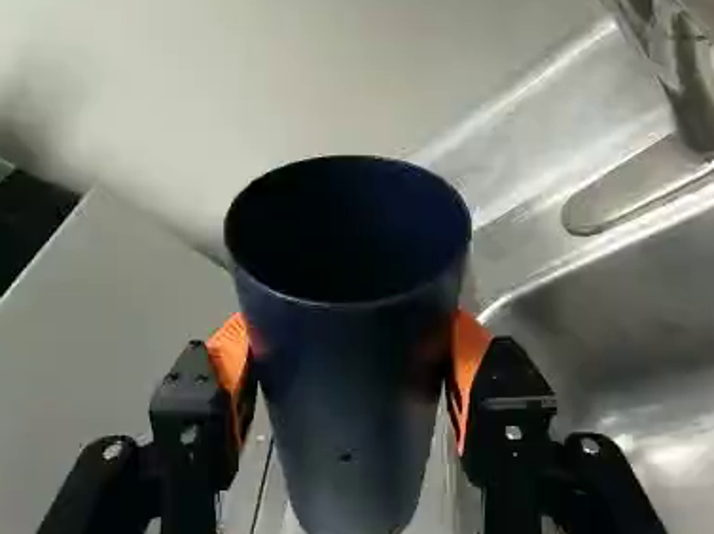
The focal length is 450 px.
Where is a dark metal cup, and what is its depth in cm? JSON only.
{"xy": [349, 245], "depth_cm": 18.9}
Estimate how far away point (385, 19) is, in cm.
40.5
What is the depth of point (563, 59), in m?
0.393
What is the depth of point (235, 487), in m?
0.443
